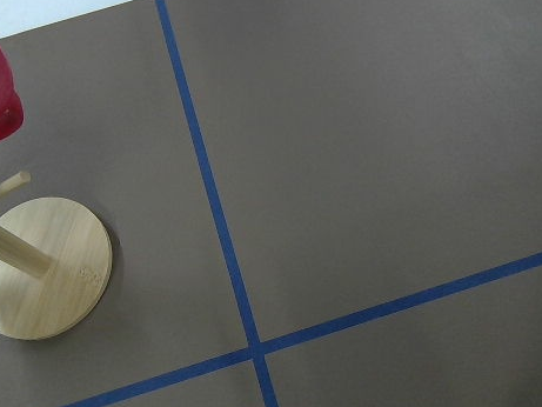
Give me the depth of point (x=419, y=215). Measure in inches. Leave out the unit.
19.0
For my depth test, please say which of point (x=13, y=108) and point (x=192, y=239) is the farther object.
point (x=192, y=239)
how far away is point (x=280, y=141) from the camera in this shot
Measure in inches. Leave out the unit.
20.4
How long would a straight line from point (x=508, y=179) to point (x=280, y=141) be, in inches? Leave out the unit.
8.2
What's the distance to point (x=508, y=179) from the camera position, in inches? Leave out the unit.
19.3
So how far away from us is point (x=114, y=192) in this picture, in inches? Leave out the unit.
20.1
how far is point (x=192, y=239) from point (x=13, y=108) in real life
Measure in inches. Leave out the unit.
9.5
